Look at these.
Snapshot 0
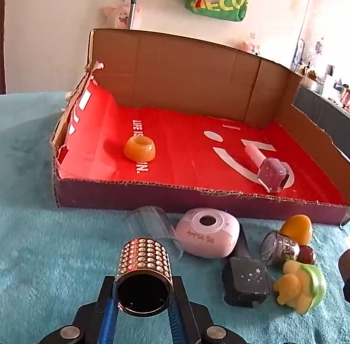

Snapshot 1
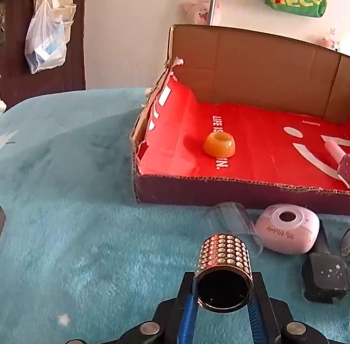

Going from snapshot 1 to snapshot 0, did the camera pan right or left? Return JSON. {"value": "right"}
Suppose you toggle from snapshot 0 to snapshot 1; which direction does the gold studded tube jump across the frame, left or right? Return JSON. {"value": "right"}
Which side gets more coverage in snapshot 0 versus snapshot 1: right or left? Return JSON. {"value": "right"}
